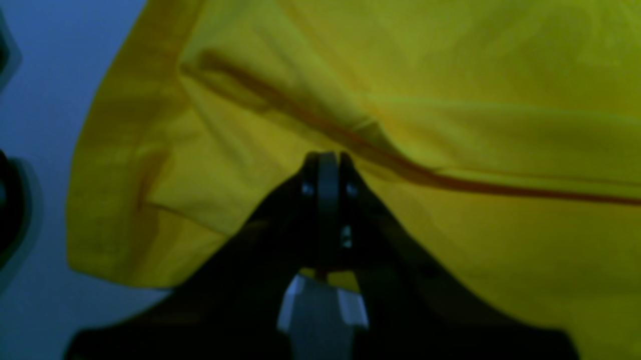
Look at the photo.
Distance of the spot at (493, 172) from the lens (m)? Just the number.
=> 0.115
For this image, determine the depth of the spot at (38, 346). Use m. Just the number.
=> 0.140
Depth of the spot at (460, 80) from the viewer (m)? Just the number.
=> 0.128
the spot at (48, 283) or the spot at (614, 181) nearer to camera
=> spot at (614, 181)
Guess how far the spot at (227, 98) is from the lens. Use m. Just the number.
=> 0.144
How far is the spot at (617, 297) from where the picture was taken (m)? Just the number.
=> 0.098
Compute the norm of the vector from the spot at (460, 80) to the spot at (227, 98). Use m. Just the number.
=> 0.117
